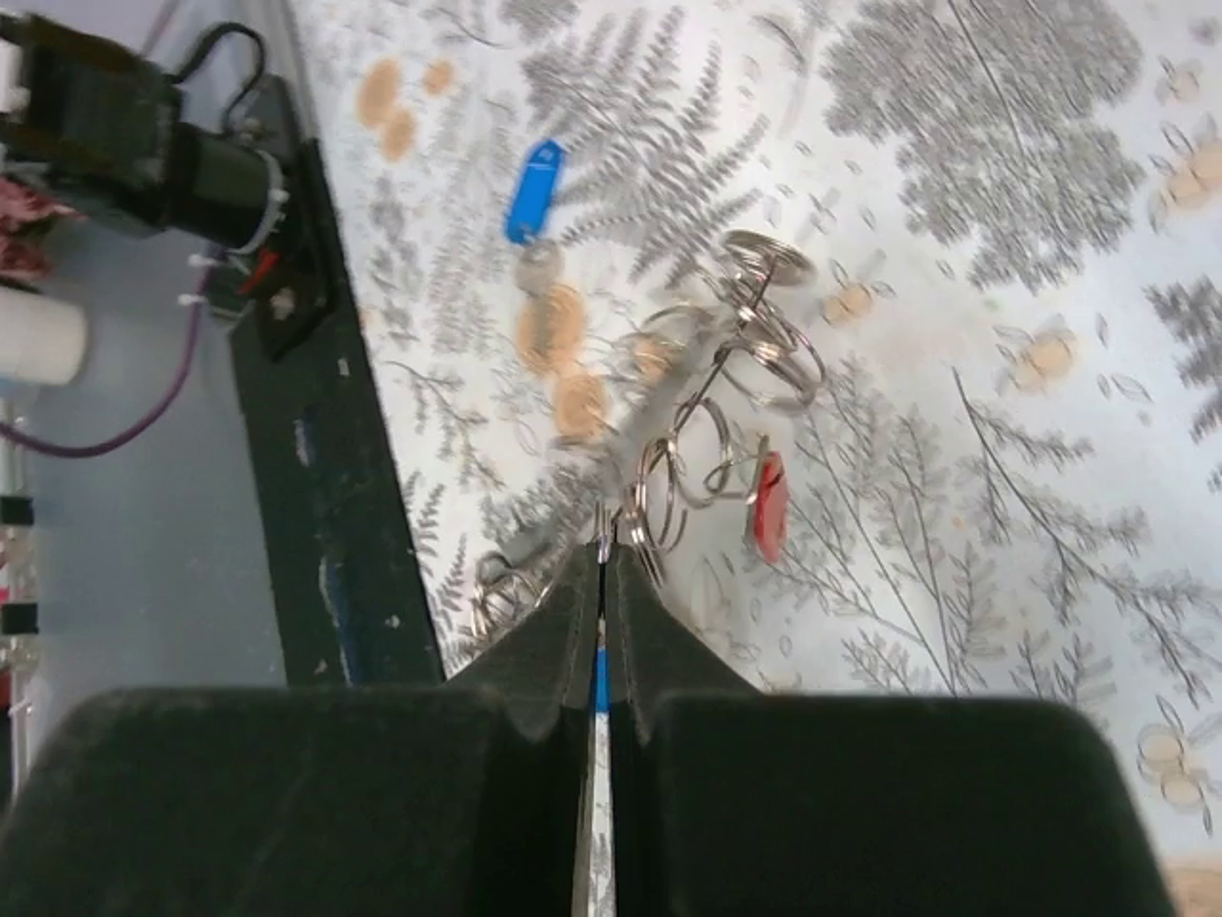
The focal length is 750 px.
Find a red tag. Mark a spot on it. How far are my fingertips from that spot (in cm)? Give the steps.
Where the fingertips would meet: at (604, 563), depth ~ 14.9 cm
Red tag: at (774, 488), depth ~ 25.4 cm
Forward = object depth - fingertip depth = 25.4 - 14.9 = 10.5 cm
Right of the fingertips ~ 5.6 cm
Down from the fingertips ~ -1.2 cm
Straight-line distance = sqrt(forward**2 + right**2 + down**2) = sqrt(10.5**2 + 5.6**2 + (-1.2)**2) = 12.0 cm
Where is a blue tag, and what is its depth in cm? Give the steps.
Pixel: (531, 201)
Edges: (519, 244), (549, 139)
Size in the image = sqrt((549 - 519)**2 + (244 - 139)**2) = 109 px
Actual size ~ 4.9 cm
Depth = focal length * actual size / size in the image = 750 * 4.9 / 109 = 33.7 cm
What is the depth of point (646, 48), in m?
0.312
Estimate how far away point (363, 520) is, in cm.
39.3
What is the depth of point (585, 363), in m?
0.312
